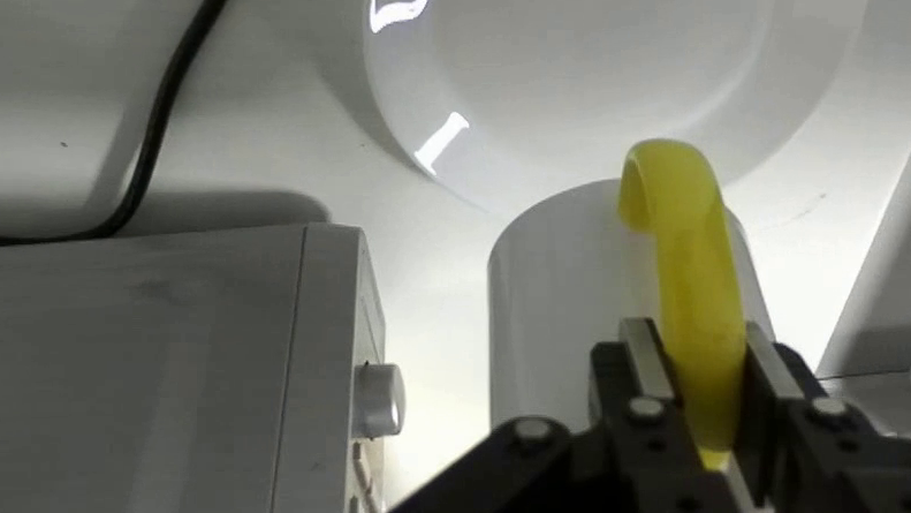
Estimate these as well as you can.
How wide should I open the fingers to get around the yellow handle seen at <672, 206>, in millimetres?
About 15 millimetres.
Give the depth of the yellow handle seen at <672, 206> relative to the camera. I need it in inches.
About 6.7 inches.
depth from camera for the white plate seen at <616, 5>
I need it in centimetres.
About 31.3 centimetres.
